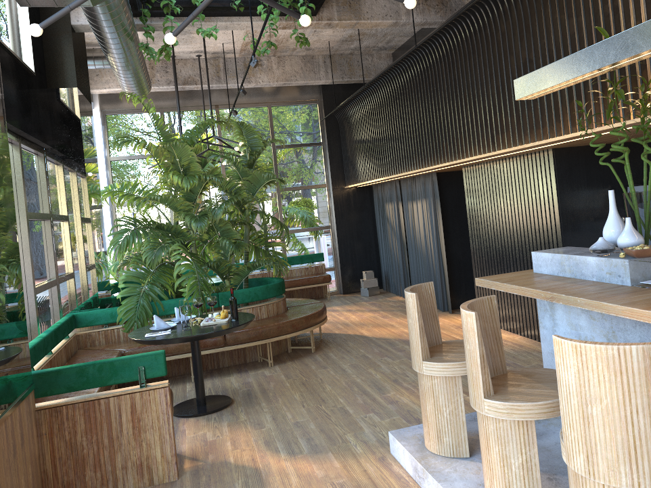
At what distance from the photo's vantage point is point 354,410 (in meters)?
5.03

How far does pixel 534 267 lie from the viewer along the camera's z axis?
4.27m

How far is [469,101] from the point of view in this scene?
619 centimetres

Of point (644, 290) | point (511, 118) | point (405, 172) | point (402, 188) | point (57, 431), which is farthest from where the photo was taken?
point (402, 188)

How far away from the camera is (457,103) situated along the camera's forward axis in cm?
649

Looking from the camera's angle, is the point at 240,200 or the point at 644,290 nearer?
the point at 644,290

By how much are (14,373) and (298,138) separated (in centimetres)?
849

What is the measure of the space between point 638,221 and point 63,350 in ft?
17.1

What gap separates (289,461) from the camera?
13.7ft

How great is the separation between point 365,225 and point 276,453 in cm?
761

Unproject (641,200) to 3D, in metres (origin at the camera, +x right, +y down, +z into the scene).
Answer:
(1.93, -0.26, 3.52)

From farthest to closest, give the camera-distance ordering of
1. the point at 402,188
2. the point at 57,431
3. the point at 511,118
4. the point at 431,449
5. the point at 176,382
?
1. the point at 402,188
2. the point at 176,382
3. the point at 511,118
4. the point at 57,431
5. the point at 431,449

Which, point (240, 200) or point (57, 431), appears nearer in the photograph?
point (57, 431)

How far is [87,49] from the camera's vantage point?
896 centimetres

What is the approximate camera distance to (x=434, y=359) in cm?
358

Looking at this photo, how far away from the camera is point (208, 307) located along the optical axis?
700cm

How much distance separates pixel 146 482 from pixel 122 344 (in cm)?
272

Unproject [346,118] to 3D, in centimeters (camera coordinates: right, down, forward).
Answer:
(38, -231, 1097)

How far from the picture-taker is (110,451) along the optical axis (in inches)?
160

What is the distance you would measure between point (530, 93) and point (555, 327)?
1.64 metres

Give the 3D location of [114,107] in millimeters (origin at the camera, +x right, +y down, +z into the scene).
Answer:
(-3698, -2394, 10741)

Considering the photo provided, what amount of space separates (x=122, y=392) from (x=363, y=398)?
209 cm

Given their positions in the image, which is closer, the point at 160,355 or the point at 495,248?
the point at 160,355
